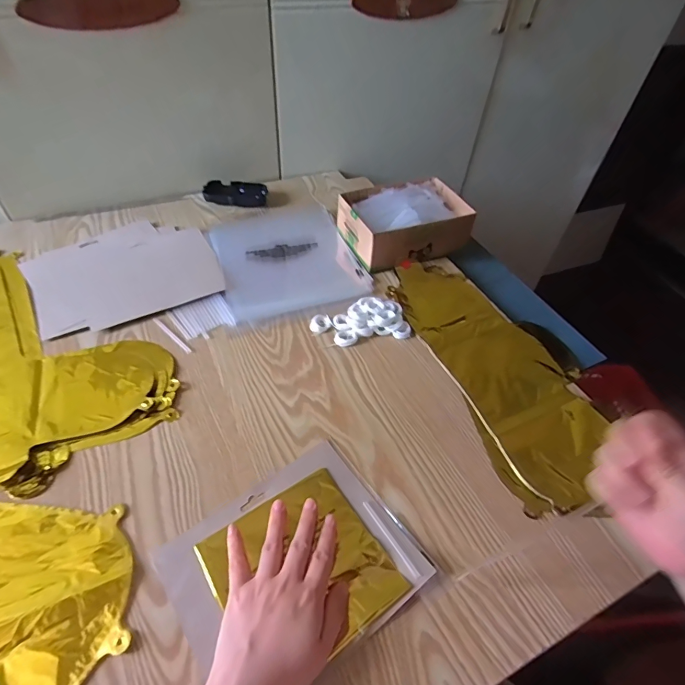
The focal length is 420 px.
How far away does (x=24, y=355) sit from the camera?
511 millimetres

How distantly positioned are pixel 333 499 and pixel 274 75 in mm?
691

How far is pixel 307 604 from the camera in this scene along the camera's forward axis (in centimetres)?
32.5

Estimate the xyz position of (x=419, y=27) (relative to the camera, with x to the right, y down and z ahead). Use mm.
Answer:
(154, -632, 841)

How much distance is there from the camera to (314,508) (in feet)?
1.291

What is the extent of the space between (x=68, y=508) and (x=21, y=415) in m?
0.130

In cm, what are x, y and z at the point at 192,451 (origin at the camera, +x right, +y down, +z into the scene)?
(-15.8, 11.4, 44.1)

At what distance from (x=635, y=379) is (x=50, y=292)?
1134 millimetres

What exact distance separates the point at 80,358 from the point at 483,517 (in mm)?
495

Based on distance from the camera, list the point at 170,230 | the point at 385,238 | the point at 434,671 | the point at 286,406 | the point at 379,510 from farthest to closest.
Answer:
the point at 170,230 → the point at 385,238 → the point at 286,406 → the point at 379,510 → the point at 434,671

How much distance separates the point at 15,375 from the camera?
48.8 centimetres

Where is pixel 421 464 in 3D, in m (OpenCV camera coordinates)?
(0.084, 0.130, 0.449)

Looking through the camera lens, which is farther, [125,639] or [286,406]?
[286,406]

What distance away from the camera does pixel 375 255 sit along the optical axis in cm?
62.4

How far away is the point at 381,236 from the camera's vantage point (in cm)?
60.9

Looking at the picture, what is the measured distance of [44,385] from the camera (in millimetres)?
482

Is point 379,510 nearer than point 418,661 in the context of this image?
No

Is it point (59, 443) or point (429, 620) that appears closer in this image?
point (429, 620)

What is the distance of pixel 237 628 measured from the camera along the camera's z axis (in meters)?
0.315

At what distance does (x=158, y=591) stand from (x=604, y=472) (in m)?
0.374

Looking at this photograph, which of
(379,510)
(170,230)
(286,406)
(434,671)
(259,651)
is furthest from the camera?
(170,230)

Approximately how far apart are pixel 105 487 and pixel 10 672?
144 millimetres

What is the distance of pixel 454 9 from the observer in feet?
2.597
